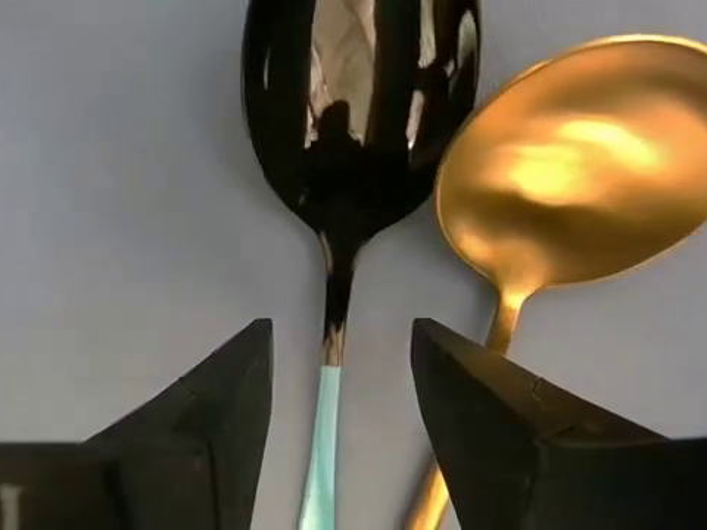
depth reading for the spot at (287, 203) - 4 inches
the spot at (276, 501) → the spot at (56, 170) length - 4 inches
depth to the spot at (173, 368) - 5 inches
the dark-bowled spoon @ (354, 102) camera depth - 4 inches
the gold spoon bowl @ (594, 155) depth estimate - 4 inches
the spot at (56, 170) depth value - 4 inches
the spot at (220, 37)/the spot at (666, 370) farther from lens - The spot at (666, 370)
